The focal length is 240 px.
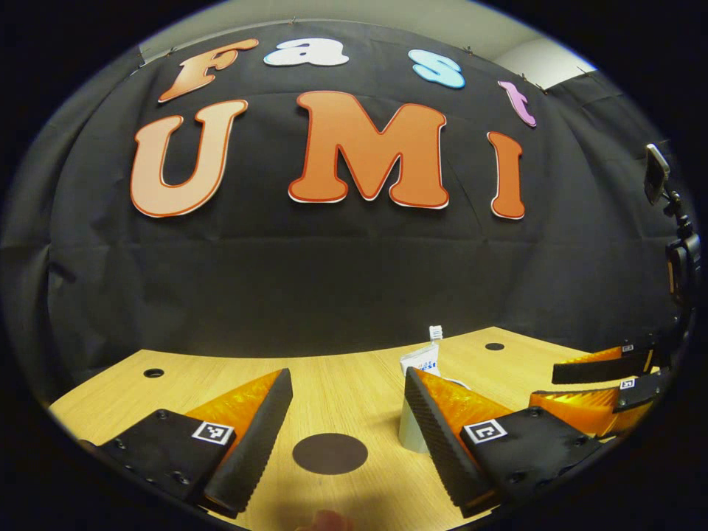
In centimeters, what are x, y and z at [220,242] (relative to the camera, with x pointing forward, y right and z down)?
(44.5, -28.3, -5.9)

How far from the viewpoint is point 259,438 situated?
0.226ft

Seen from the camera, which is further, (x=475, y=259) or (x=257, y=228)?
(x=475, y=259)

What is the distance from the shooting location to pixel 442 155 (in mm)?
516

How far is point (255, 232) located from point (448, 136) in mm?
560

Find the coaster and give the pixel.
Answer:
(330, 453)

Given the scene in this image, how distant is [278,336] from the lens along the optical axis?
1.721ft

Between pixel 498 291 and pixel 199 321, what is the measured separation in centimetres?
85.6

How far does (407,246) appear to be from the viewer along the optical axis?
21.63 inches

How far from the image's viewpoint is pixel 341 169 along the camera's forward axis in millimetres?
469

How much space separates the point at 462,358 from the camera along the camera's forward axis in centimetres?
50.2

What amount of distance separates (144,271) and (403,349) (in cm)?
71.7

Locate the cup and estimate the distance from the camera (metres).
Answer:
(411, 431), 0.233 metres

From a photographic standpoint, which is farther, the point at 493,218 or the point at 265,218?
the point at 493,218

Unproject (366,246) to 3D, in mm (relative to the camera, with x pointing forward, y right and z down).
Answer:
(526, 27, -48)

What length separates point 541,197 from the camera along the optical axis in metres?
0.618

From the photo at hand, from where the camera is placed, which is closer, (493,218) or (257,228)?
(257,228)

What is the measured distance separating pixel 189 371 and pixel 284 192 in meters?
0.511

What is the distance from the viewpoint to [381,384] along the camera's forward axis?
43.5cm
